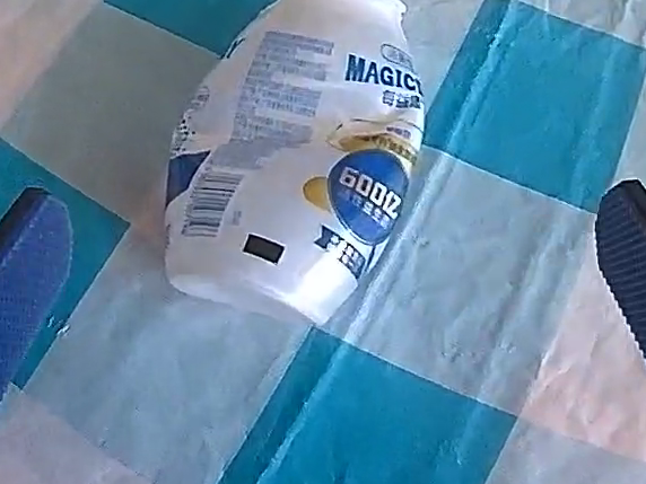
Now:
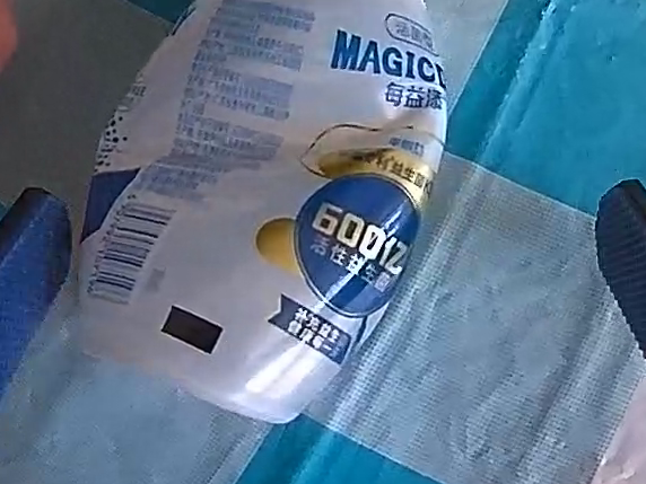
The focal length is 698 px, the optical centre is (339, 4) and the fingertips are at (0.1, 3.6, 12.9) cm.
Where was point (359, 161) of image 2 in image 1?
[367, 141]
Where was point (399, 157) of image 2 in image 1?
[394, 139]
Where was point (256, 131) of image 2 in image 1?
[293, 124]
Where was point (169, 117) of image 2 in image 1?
[228, 116]
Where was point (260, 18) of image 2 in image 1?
[295, 45]
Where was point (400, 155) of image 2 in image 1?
[394, 137]
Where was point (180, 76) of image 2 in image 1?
[235, 86]
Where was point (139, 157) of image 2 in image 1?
[208, 143]
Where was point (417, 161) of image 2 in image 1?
[406, 142]
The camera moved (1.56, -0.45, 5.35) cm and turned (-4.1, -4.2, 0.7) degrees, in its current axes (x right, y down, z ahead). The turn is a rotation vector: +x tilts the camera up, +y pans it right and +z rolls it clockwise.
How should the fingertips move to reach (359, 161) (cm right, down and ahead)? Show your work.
Match in image 1: (367, 141)
Lens distortion: small
With the camera's turn undone = (367, 141) rotated by (4.1, 4.2, -0.7) degrees = (419, 90)
Parallax in y = 90 - 161 = -71 px
Pixels from centre = 90 - 4 = 86 px
Depth = (focal length · move down - pixels from centre · move ahead) / parallax = (698 · (-0.45) - 86 · 5.35) / (-71) = (-314.1 - 460.1) / (-71) = -774.2 / (-71) = 10.9 cm
Right of the camera = (x - centre x) · depth / focal length = (359 - 339) · 10.9 / 698 = 0.3 cm
Down from the camera = (y - centre y) · depth / focal length = (161 - 4) · 10.9 / 698 = 2.5 cm
From the fingertips = (right, down, depth) - fingertips = (0.3, 2.5, 10.9) - (0.1, 3.6, 12.9) = (0.2, -1.1, -2.0) cm
Between the fingers? maybe
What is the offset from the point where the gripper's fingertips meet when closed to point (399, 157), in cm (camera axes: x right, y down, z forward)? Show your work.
Match in image 1: (394, 139)
Lens distortion: small
With the camera's turn undone = (394, 139) rotated by (4.1, 4.2, -0.7) degrees = (446, 88)
Parallax in y = 88 - 157 = -69 px
Pixels from centre = 88 - 4 = 84 px
Depth = (focal length · move down - pixels from centre · move ahead) / parallax = (698 · (-0.45) - 84 · 5.35) / (-69) = (-314.1 - 449.4) / (-69) = -763.5 / (-69) = 11.1 cm
Right of the camera = (x - centre x) · depth / focal length = (399 - 339) · 11.1 / 698 = 1.0 cm
Down from the camera = (y - centre y) · depth / focal length = (157 - 4) · 11.1 / 698 = 2.4 cm
From the fingertips = (right, down, depth) - fingertips = (1.0, 2.4, 11.1) - (0.1, 3.6, 12.9) = (0.9, -1.2, -1.8) cm
Between the fingers? maybe
